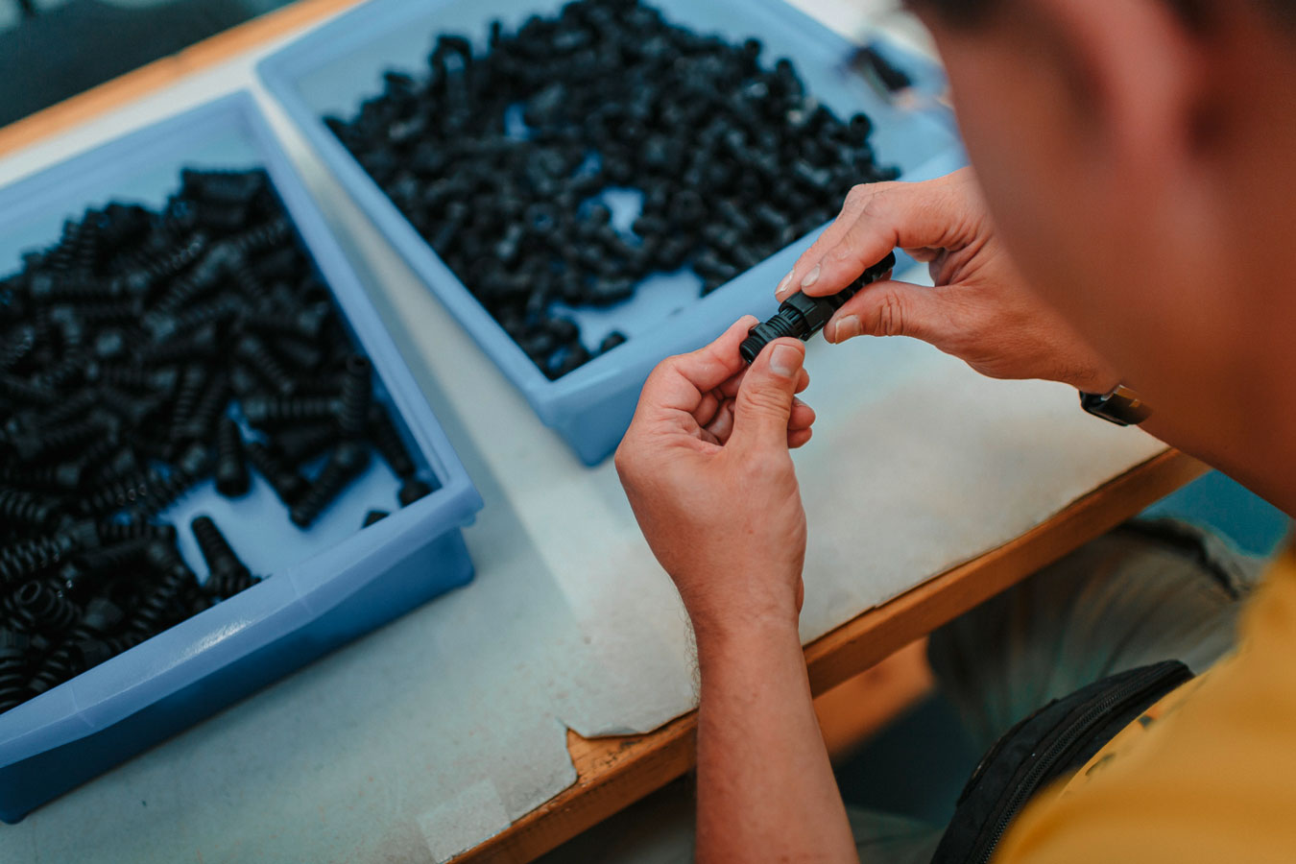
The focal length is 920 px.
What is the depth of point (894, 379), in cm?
61.7
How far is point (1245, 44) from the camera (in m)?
0.233
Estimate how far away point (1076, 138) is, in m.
0.258
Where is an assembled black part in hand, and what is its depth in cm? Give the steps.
Location: (807, 312)
Edges: (739, 352), (895, 262)
Apparent size = √((895 - 739)² + (352 - 262)²) = 180 px
Actual size ≈ 9.5 cm
Distance from the camera = focal length × actual size / apparent size = 920 × 9.5 / 180 = 48.6 cm
